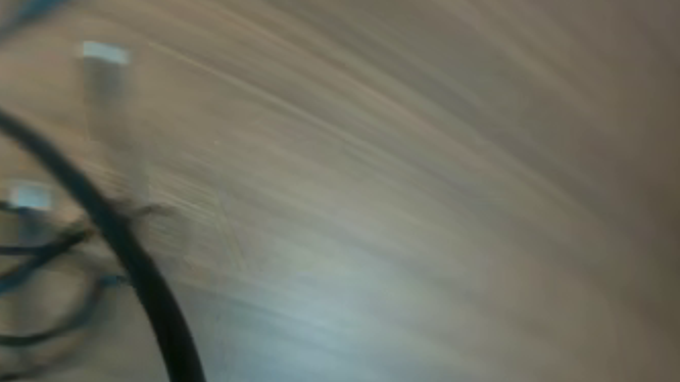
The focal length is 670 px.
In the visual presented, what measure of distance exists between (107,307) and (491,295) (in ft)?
0.923

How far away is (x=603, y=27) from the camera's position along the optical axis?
1.705 feet

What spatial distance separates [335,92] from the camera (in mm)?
386

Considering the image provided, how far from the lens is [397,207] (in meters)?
0.426

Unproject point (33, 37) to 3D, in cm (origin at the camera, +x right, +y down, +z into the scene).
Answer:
(-13.6, -6.9, 28.3)

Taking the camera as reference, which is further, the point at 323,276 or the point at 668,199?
the point at 668,199

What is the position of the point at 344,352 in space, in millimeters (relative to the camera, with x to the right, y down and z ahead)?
(2, 101, 416)

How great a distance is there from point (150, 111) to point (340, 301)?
16.7cm

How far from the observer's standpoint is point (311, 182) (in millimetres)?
384

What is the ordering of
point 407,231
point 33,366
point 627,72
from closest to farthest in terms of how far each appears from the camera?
point 33,366
point 407,231
point 627,72

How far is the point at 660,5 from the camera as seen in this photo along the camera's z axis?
55.5 cm

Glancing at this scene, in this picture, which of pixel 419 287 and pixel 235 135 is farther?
pixel 419 287

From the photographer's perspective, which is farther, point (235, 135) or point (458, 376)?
point (458, 376)

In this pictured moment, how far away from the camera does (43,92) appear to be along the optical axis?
28.8 cm

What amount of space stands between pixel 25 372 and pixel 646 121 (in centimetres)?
49.1

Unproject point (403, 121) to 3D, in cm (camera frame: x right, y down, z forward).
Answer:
(3.6, -4.1, 42.0)

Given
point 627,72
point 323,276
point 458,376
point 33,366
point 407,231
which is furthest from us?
point 627,72

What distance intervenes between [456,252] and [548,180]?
0.096 meters

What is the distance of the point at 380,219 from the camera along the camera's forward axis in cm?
41.9

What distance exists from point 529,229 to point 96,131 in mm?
324

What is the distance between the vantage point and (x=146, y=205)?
1.065ft

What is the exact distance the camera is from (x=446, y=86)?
43.7cm

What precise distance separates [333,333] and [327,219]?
0.072 metres
